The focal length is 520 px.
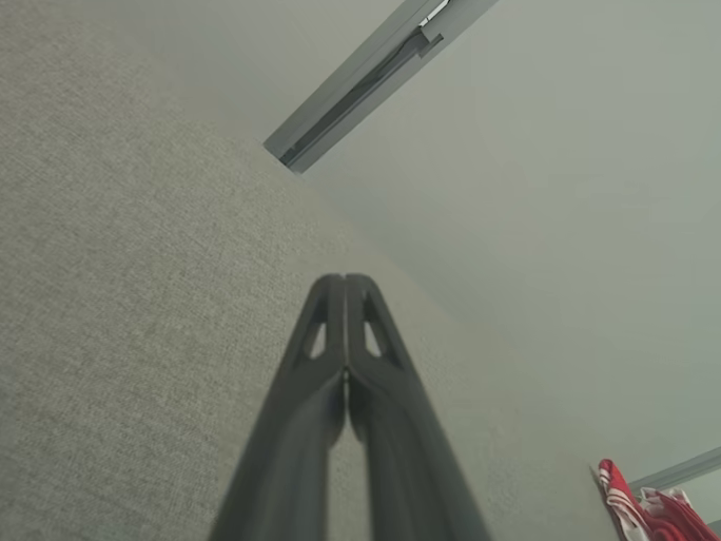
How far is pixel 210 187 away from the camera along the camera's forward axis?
0.30 m

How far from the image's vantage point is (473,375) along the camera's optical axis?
43.8 centimetres

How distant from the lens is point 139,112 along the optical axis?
11.36 inches

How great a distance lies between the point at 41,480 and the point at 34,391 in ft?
0.09

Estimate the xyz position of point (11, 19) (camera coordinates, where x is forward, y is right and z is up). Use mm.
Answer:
(251, -179, 129)

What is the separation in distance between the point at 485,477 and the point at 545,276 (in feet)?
1.79

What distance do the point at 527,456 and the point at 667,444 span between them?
82.6cm

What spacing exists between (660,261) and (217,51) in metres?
0.72

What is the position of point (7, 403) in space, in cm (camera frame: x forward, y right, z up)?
(15.0, -10.4, -3.9)

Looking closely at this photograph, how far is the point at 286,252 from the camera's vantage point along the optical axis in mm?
318

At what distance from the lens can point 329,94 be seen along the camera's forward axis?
663 mm

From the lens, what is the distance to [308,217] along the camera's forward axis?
38.4 centimetres

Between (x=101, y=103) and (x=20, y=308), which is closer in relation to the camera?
(x=20, y=308)

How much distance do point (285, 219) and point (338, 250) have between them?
0.06 m

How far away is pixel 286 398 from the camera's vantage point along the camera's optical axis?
0.08 meters

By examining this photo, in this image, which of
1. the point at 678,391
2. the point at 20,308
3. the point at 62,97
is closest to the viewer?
the point at 20,308

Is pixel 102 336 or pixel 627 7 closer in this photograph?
pixel 102 336

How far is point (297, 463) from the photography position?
6.6 centimetres

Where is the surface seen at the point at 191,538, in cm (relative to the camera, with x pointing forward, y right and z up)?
(17.1, -5.6, -8.9)

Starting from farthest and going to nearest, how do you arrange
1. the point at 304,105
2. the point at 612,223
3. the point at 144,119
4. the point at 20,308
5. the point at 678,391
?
the point at 678,391
the point at 612,223
the point at 304,105
the point at 144,119
the point at 20,308

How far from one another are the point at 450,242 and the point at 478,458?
19.06 inches

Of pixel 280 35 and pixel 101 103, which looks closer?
pixel 101 103

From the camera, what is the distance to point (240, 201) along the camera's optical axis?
314mm
